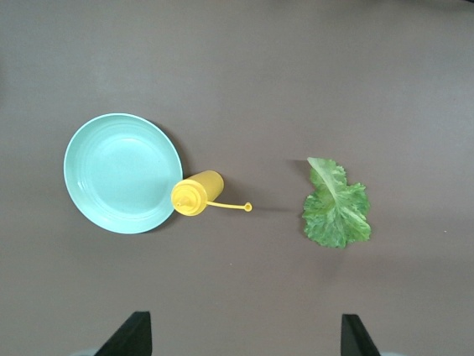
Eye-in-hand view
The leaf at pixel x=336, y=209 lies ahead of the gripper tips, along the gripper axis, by 38 cm.
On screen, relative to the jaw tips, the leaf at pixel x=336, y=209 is higher.
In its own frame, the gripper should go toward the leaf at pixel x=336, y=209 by 12 cm right and 1 cm up.
